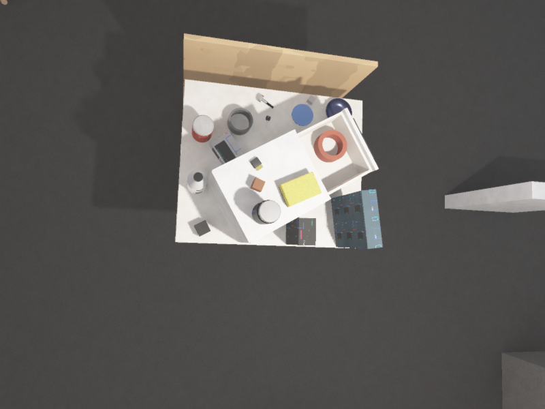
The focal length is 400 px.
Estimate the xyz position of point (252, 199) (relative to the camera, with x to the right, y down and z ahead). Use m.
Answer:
(-0.062, -0.016, 1.240)

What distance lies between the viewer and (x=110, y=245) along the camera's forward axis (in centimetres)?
211.5

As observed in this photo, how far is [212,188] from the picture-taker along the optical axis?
140.1 centimetres

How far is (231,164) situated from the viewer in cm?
123.5

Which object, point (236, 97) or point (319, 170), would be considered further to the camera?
point (236, 97)

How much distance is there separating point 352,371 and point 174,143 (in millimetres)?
1679

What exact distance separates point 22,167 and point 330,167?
5.307 ft

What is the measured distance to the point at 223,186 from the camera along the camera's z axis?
48.17 inches

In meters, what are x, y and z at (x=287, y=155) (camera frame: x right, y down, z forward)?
(0.049, -0.158, 1.278)

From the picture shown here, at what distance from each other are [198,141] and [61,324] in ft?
4.249

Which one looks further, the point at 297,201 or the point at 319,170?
the point at 319,170

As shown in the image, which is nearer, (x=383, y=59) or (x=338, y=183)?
(x=338, y=183)

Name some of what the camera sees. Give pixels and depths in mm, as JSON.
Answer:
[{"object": "can", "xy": [202, 128], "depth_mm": 1377}, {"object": "cube", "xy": [257, 185], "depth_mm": 1214}, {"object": "box", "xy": [301, 232], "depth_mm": 1359}]

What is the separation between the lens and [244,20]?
2383 millimetres

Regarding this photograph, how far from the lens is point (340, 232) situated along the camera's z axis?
150.3 centimetres

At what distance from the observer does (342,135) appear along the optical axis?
1.408m

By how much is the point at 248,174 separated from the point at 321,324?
4.577ft

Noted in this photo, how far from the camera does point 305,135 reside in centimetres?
142.8
